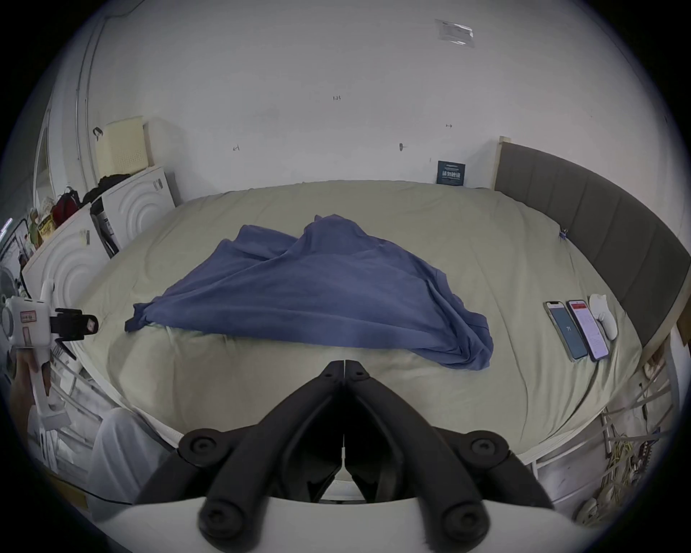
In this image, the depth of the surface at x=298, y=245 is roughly 40.8 centimeters.
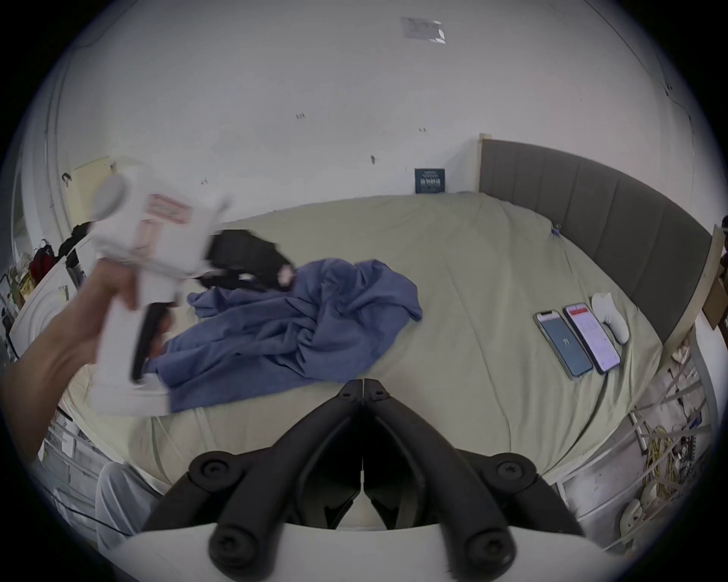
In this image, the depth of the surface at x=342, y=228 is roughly 66.6 centimeters.
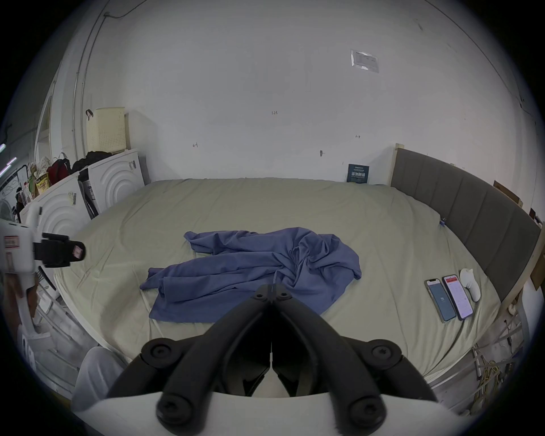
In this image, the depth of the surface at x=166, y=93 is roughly 90.3 centimeters.
